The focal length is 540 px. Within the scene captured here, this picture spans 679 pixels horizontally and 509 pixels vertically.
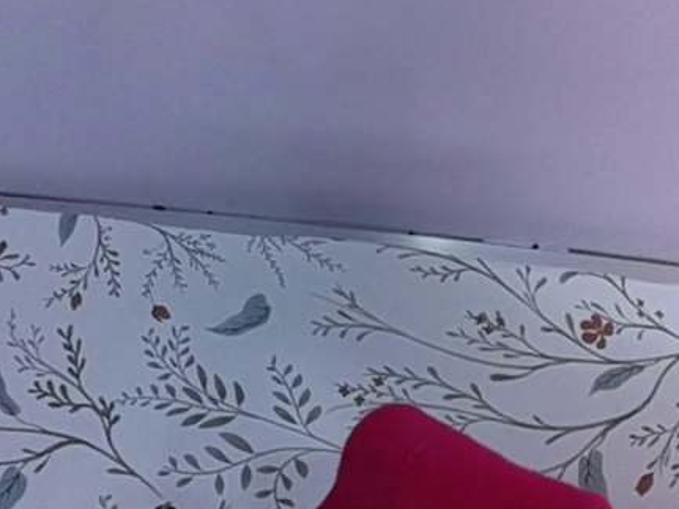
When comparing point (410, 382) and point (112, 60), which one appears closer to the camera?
point (112, 60)

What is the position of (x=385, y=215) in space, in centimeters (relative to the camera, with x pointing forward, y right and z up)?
(24.1, 2.0, 1.8)

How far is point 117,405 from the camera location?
0.205 m

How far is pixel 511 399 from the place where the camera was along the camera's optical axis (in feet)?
0.665

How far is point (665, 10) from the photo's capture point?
12.3 cm

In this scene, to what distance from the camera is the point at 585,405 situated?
0.200m

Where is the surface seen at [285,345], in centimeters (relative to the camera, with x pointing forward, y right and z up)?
(21.6, -2.2, -3.7)

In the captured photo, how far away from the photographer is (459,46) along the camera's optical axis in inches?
6.01

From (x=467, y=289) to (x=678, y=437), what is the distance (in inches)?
4.58

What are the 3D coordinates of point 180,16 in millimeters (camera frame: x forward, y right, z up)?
(155, -51, 75)

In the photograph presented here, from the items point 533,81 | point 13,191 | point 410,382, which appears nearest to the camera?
point 533,81

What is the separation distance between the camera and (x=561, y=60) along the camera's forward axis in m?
0.149

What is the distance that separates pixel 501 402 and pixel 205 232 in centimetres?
14.9

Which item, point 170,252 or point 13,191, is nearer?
point 170,252

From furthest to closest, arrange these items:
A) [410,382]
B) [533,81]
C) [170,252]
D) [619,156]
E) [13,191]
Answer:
[13,191] → [170,252] → [410,382] → [619,156] → [533,81]

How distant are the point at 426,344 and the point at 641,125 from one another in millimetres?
120

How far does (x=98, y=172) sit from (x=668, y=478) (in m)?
0.293

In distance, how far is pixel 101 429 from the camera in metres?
0.200

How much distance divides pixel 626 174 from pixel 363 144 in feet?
0.344

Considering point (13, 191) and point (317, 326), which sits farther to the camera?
point (13, 191)

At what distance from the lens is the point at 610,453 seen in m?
0.190

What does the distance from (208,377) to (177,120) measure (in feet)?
0.339

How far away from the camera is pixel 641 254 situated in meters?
0.234
